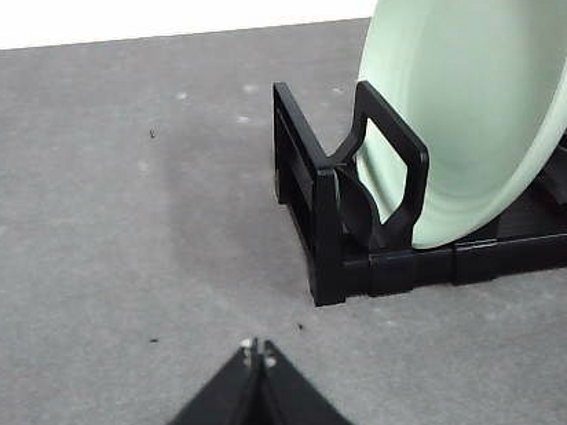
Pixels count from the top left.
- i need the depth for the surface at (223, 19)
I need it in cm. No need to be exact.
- around 75 cm
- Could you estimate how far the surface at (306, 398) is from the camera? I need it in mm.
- around 101 mm
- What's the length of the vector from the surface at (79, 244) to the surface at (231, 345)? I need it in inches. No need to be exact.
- around 5 in
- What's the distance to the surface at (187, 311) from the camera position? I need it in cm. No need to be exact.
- around 32 cm
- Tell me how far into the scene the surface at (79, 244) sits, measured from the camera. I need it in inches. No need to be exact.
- around 15 in
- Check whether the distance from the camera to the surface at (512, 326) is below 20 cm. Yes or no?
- no
